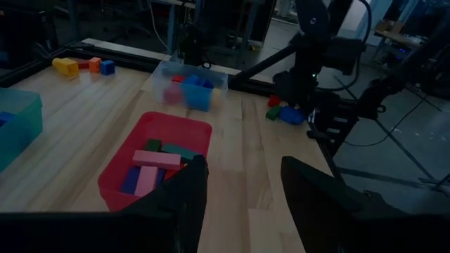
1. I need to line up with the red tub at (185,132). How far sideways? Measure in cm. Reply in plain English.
Relative to the jaws, the side-to-side position of the red tub at (185,132) is 9.0 centimeters left.
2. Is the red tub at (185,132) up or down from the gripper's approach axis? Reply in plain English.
In the tool frame, pointing straight at the red tub at (185,132) requires the gripper to move down.
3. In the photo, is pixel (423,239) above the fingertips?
No.
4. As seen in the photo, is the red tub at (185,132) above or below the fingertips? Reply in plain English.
The red tub at (185,132) appears above the fingertips in the photo.
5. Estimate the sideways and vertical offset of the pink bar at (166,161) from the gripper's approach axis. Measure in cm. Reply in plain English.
In the end effector's frame, pointing the fingers straight at the pink bar at (166,161) calls for a shift of 10.9 centimeters left and 12.1 centimeters down.
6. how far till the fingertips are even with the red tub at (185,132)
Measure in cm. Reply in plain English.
The gripper's remaining advance to be level with the red tub at (185,132) is 30.8 centimeters.
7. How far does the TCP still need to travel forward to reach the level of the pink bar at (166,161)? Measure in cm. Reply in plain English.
The fingertips would draw even with the pink bar at (166,161) after a forward move of 23.3 centimeters.
